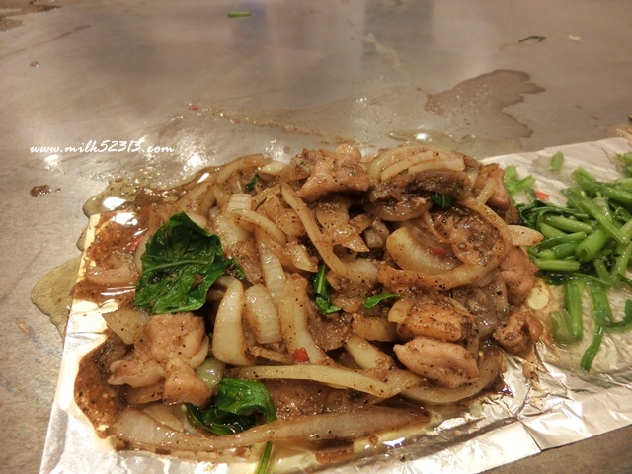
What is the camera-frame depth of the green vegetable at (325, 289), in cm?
23.9
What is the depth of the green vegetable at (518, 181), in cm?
36.6
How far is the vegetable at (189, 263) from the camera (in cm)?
25.9
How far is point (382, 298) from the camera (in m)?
0.226
